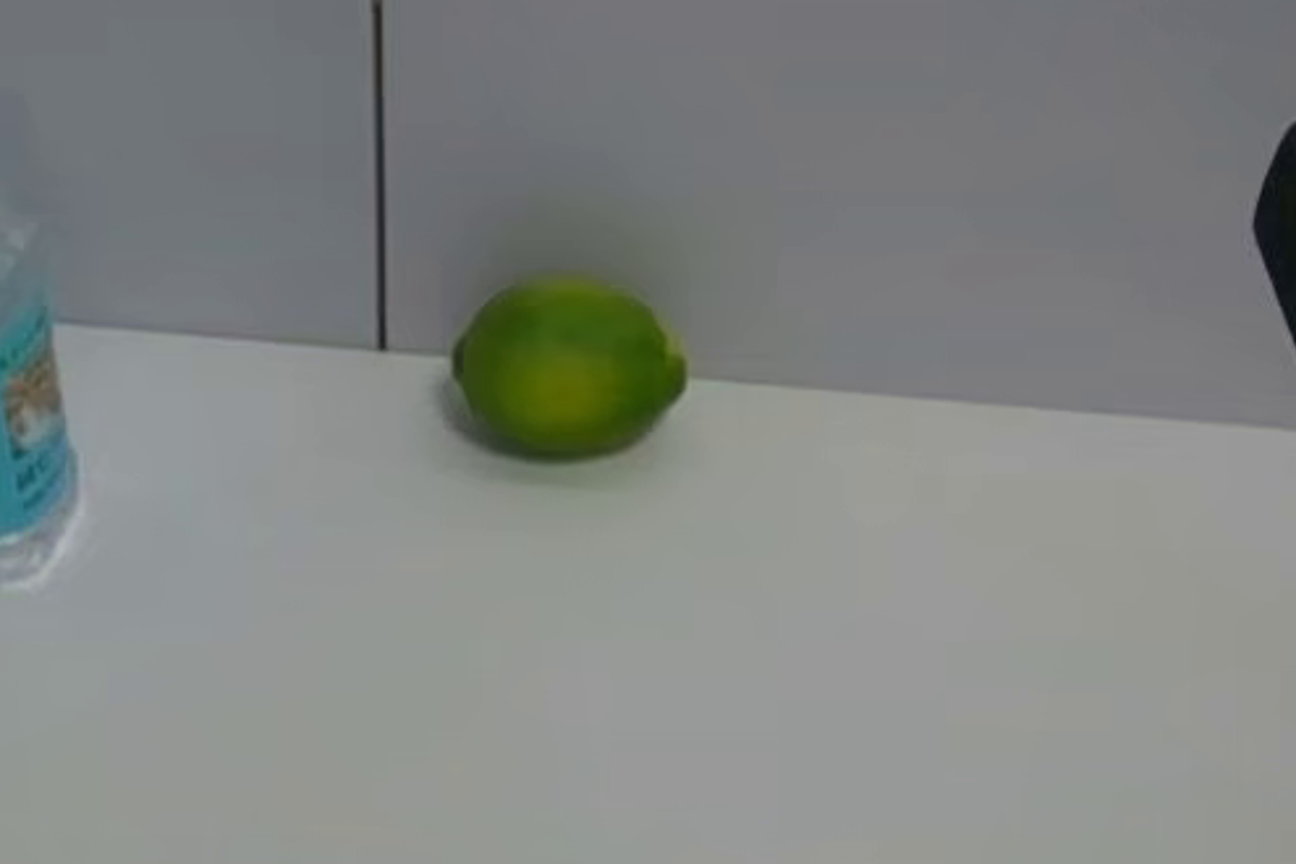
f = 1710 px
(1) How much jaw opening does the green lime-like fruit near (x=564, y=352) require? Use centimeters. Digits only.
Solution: 7.2
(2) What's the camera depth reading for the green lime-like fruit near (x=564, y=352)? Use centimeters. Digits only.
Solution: 60.9
